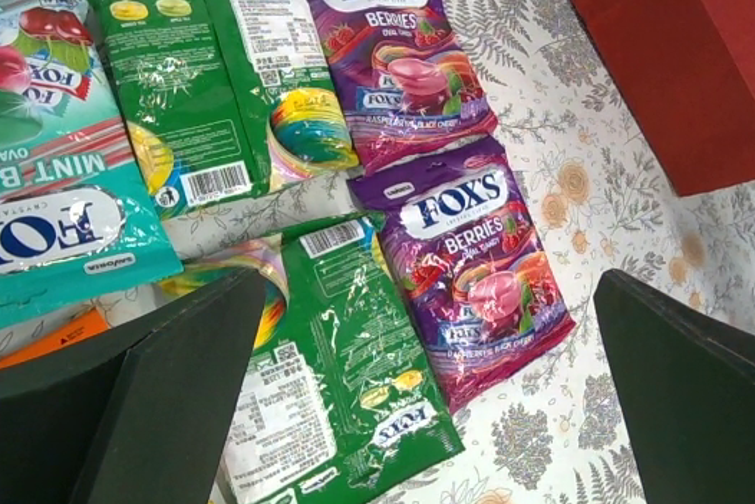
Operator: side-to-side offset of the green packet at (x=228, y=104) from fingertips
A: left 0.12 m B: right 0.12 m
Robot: A
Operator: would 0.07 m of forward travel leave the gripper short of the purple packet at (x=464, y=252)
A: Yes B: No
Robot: A
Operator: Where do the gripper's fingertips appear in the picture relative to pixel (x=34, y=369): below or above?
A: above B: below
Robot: A
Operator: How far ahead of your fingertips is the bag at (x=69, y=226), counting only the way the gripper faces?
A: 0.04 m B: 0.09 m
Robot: B
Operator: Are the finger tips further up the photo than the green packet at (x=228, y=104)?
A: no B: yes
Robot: A
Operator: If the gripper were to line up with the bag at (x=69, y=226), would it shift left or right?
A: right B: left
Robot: B
